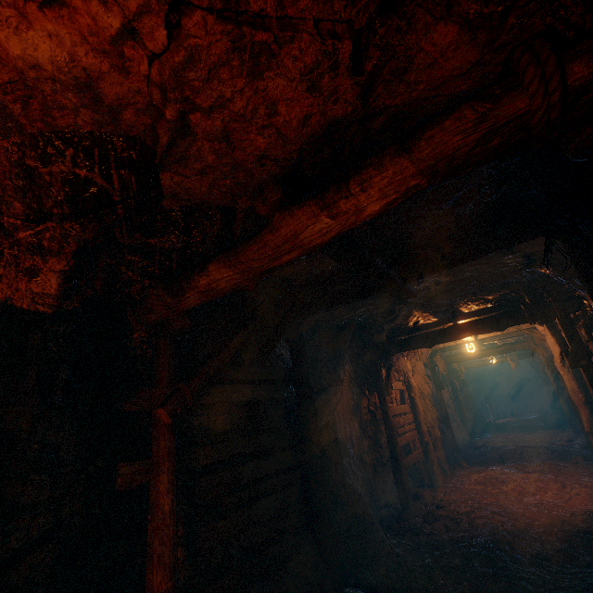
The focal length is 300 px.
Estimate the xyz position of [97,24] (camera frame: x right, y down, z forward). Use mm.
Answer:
(-1038, -1420, 1548)

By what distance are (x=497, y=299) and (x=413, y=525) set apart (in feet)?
17.4

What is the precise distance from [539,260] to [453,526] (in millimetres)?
5454

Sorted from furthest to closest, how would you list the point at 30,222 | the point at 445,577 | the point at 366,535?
1. the point at 366,535
2. the point at 445,577
3. the point at 30,222

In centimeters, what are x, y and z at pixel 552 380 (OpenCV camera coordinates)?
(1150, 376, 1330)

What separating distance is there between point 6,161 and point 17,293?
3.43 ft

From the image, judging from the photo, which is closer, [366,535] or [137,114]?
[137,114]

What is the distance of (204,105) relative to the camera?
1974 mm

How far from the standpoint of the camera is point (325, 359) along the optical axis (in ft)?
22.7

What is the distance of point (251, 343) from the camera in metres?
4.91

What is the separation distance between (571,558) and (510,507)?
220 centimetres

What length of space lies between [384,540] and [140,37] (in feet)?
24.4

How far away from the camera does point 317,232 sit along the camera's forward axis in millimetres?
2033

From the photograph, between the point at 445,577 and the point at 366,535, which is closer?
the point at 445,577

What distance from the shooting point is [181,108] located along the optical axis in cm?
199

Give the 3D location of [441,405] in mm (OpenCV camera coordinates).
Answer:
(6155, 4621, 12586)

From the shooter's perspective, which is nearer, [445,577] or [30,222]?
[30,222]

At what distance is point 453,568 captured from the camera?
4629mm

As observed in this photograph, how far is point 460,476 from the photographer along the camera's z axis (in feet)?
30.7

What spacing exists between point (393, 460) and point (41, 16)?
29.1 feet

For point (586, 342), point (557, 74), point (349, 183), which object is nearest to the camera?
point (557, 74)

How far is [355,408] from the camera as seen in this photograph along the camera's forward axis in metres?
7.34

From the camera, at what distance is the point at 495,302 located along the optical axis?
7.16 m
